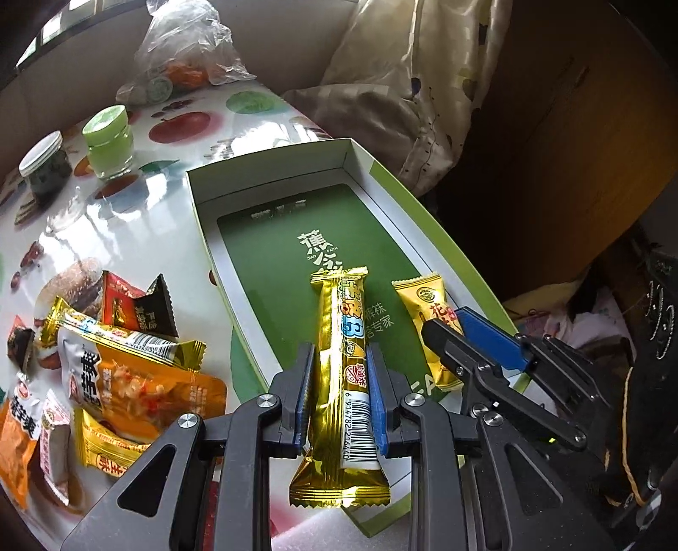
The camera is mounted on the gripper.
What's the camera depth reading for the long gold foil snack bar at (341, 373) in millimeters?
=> 103 mm
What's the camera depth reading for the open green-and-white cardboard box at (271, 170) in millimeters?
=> 194 mm
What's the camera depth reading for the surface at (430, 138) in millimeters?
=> 469 mm
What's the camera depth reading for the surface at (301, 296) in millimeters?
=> 161 mm
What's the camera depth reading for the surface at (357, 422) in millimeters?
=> 89 mm
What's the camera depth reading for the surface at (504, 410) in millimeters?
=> 80 mm
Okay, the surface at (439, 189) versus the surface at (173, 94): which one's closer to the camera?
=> the surface at (173, 94)
